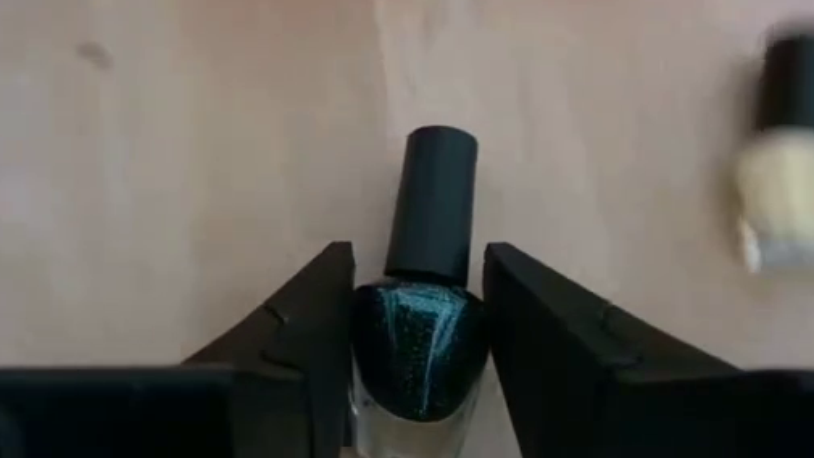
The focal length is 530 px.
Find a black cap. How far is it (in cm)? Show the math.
Location: (432, 202)
Edge pixels: (396, 197), (471, 209)
Size in the image = √((471 - 396)² + (209 - 197)²) = 76 px
Physical size ≈ 1.4 cm
Distance from the camera = focal length · physical size / size in the image = 530 · 1.4 / 76 = 9.8 cm
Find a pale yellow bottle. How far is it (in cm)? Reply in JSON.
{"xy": [797, 186], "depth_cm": 10.9}
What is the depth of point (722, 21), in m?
0.14
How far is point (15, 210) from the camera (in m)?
0.11
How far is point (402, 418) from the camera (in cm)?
8.1
